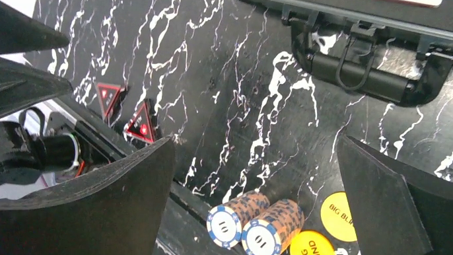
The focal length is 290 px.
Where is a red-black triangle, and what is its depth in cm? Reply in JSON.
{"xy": [109, 91], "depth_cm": 45.4}
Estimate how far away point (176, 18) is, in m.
0.400
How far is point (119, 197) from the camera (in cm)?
8.9
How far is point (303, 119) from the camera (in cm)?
31.0
